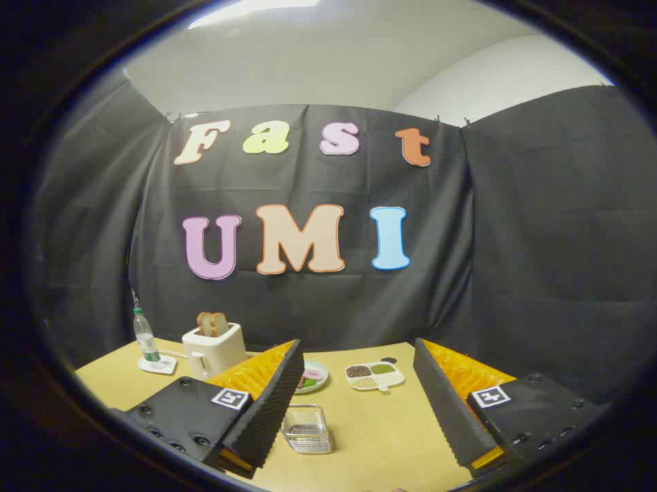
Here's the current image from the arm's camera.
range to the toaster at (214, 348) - 18 in
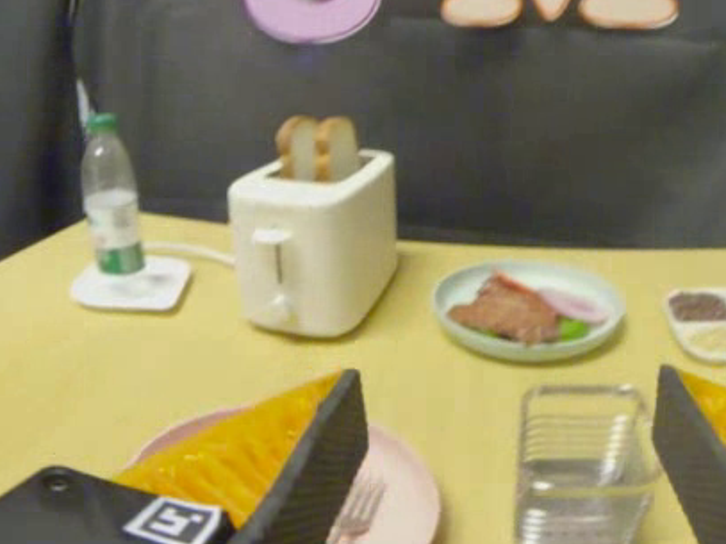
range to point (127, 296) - 26 in
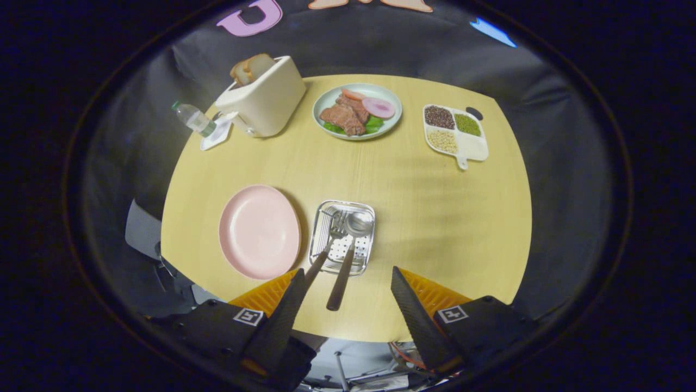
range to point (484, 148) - 12 in
